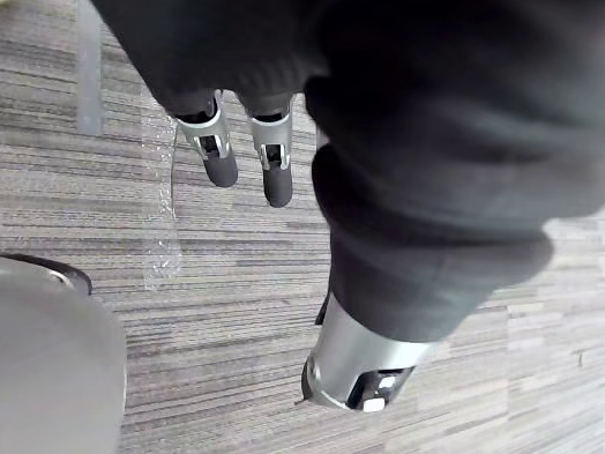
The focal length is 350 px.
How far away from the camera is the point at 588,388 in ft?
3.459

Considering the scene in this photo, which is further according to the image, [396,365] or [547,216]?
[396,365]

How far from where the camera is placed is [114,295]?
0.508 meters

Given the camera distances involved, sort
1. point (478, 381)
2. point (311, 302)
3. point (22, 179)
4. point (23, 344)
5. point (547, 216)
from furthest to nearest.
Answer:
point (478, 381)
point (311, 302)
point (22, 179)
point (23, 344)
point (547, 216)

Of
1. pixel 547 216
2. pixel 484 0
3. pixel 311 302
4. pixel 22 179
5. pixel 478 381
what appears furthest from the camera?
pixel 478 381

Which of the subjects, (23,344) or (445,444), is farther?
(445,444)

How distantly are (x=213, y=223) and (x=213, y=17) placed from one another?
509 mm

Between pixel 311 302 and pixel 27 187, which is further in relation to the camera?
pixel 311 302

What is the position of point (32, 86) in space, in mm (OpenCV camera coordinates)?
(-354, -184, 495)

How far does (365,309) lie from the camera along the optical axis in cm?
7.9

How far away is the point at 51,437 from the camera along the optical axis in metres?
0.212

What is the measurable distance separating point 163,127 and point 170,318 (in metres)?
0.289

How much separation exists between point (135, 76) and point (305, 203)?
321 millimetres

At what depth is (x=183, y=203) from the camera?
0.554 m

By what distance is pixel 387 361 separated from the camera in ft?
0.313

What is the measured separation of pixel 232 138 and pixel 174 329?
316mm

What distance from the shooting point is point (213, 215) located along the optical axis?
0.571 m

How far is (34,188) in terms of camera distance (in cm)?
48.1

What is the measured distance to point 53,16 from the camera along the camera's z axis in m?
0.511

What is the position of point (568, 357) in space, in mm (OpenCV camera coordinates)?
(804, 395, 1009)

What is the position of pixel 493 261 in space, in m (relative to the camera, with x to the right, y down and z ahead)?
(0.039, 0.007, 0.070)

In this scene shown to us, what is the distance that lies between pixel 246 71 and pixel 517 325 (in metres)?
1.050

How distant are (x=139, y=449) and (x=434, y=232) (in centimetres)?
60.8
